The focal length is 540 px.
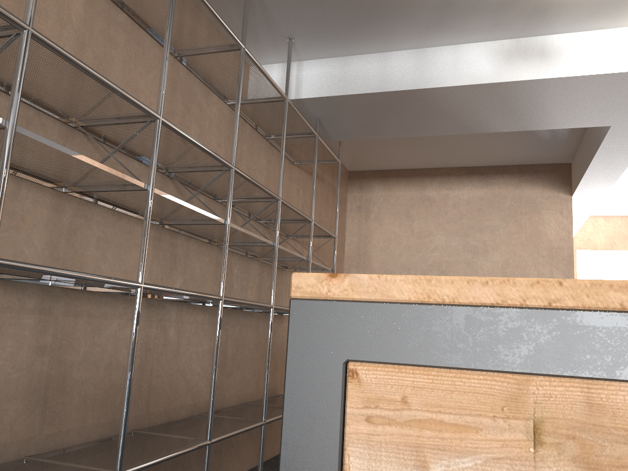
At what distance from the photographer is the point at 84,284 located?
1808mm

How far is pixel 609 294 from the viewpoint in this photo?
1.39ft

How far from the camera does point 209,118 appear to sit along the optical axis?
2924 millimetres

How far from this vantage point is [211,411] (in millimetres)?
2190

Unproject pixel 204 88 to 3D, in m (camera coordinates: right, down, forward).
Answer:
(-0.58, -0.77, 2.87)

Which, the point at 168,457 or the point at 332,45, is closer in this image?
the point at 168,457

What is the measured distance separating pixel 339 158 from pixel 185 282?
1.78 meters

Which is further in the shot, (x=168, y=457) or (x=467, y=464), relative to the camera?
(x=168, y=457)

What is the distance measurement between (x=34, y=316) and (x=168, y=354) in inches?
33.1

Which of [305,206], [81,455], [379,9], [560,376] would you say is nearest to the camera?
[560,376]

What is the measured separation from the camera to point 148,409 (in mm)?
2407

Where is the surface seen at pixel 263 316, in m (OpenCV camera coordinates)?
(-0.34, 0.55, 3.62)

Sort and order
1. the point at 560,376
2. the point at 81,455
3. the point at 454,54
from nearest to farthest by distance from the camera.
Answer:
the point at 560,376
the point at 81,455
the point at 454,54

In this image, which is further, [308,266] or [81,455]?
[308,266]

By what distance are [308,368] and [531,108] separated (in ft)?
10.3

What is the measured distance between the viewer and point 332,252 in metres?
5.20

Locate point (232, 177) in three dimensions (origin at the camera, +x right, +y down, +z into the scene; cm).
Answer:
(-36, -25, 236)

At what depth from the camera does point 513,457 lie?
42 cm

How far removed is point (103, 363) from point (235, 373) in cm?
120

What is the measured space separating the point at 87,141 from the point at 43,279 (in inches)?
21.6

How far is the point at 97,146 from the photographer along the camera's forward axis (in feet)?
6.88

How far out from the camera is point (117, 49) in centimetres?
221

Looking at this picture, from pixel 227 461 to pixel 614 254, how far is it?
5987 mm
